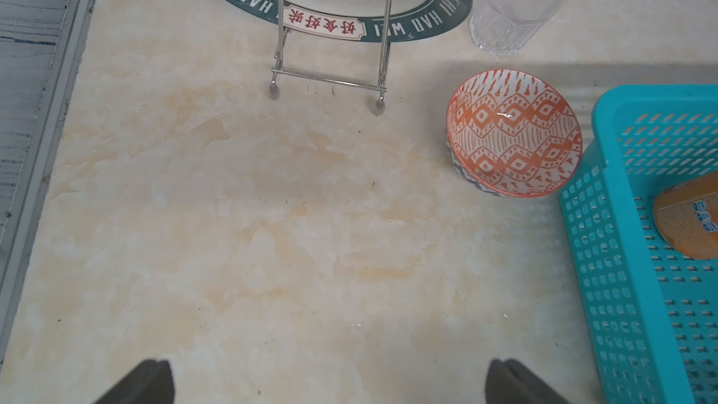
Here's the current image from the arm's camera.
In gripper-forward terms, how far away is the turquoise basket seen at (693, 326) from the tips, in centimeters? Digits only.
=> 14.8
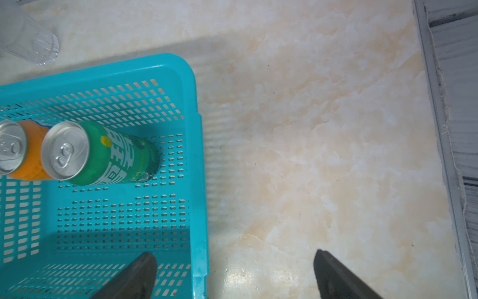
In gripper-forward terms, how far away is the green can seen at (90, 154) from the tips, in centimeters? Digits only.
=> 8.0
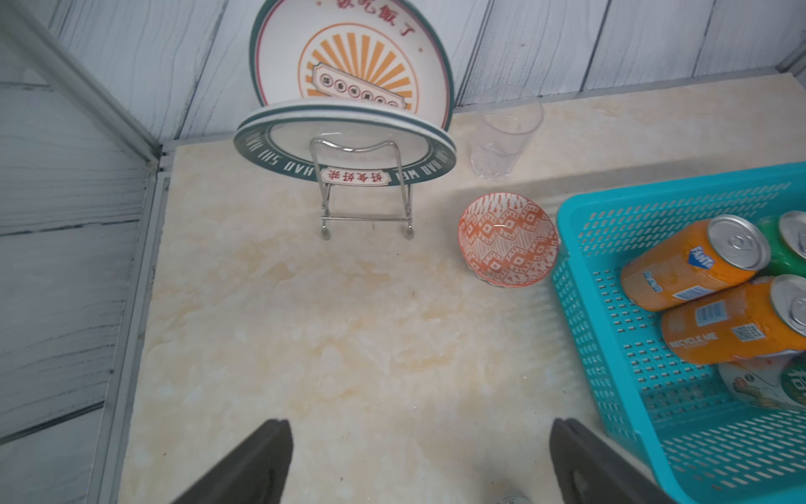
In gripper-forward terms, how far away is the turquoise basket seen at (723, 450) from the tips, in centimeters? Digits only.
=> 9.7
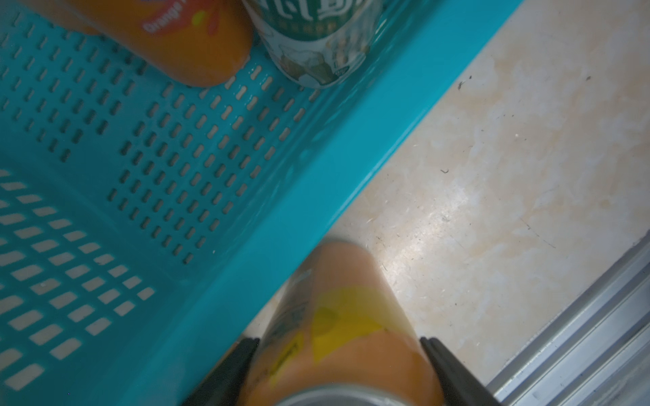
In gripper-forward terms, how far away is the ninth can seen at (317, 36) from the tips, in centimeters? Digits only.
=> 3.7
